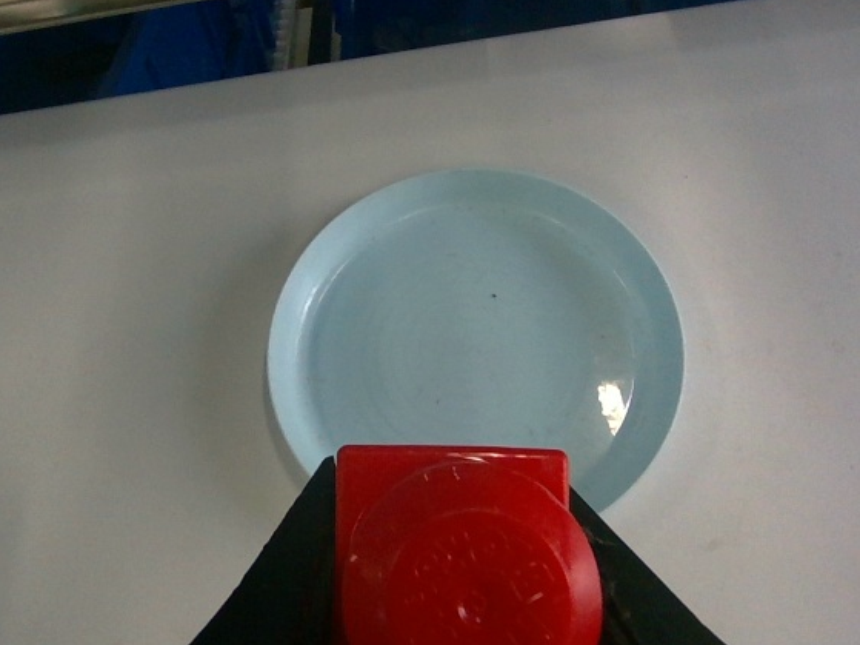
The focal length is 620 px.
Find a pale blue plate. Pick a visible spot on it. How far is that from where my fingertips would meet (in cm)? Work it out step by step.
Where the fingertips would meet: pixel (431, 481), depth ≈ 10.1 cm
Pale blue plate: pixel (482, 308), depth ≈ 29.8 cm
Ahead = object depth - fingertip depth = 29.8 - 10.1 = 19.7 cm
Right of the fingertips ≈ 4.2 cm
Down from the fingertips ≈ -3.9 cm
Straight-line distance = √(ahead² + right² + down²) = √(19.7² + 4.2² + (-3.9)²) = 20.5 cm
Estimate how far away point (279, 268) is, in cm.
32.7
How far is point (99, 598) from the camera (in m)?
0.268
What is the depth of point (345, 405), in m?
0.287
